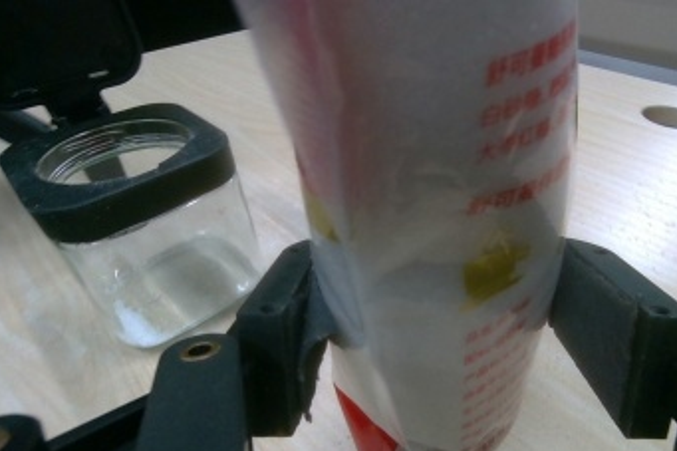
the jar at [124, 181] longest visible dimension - 10.1 centimetres.
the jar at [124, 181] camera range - 15.1 centimetres.
